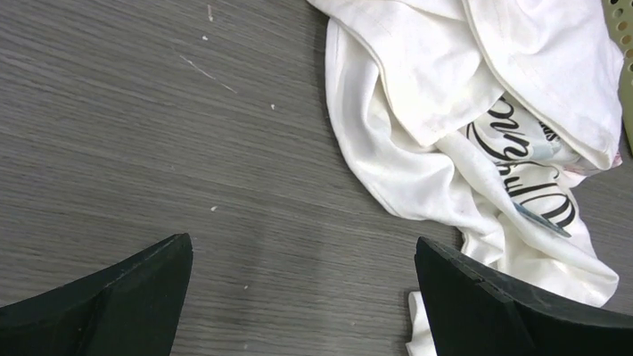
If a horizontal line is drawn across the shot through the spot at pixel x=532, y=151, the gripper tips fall below it.
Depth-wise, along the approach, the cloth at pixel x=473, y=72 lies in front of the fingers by 5.5 in.
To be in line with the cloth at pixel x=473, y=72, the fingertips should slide 4.3 in to the right.
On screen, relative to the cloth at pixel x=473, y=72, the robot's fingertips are lower.
